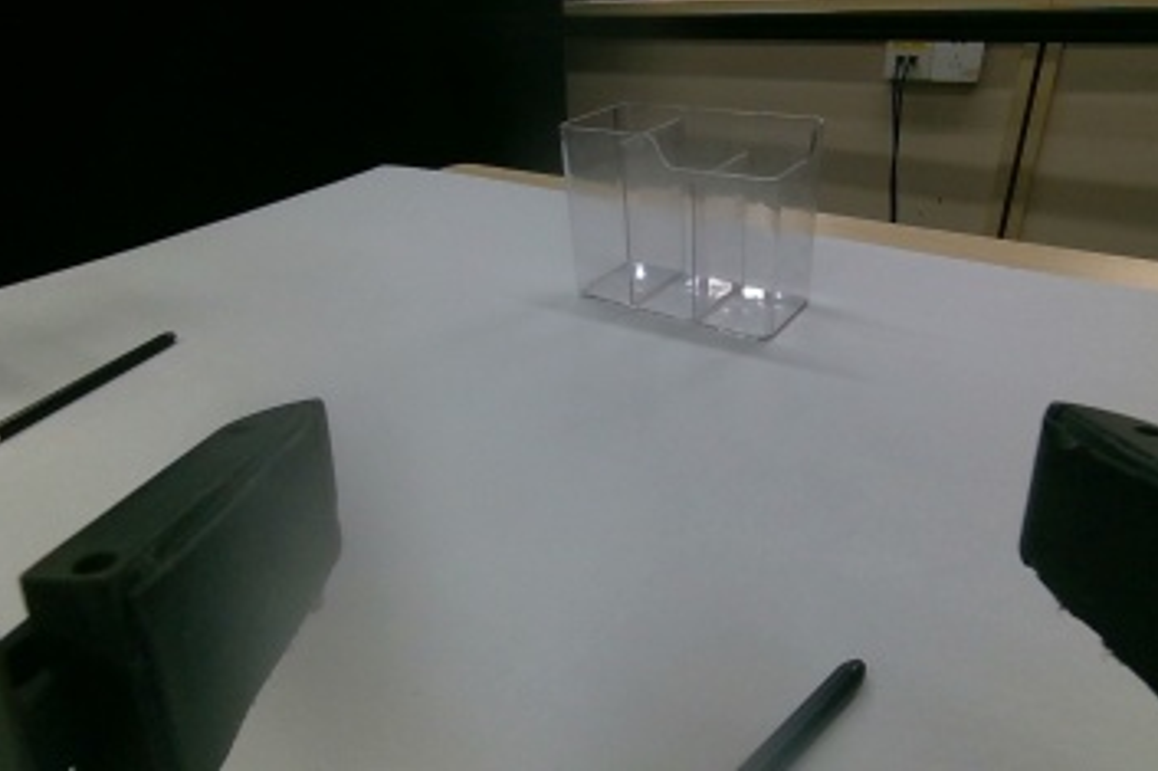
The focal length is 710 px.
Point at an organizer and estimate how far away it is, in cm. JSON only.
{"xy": [687, 178], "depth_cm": 34.7}
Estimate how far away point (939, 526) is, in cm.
24.9
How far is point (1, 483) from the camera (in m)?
0.306
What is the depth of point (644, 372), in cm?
35.3
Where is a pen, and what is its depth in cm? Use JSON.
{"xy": [11, 424], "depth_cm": 34.1}
